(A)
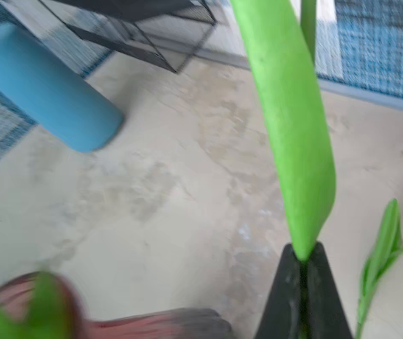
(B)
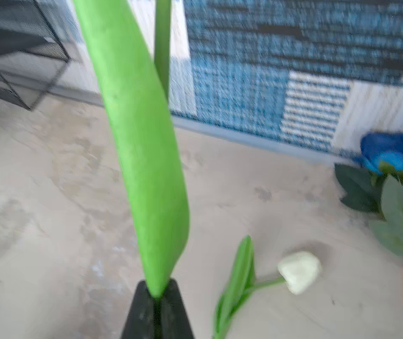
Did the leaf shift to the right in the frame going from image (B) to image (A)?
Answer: yes
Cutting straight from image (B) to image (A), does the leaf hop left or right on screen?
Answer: right
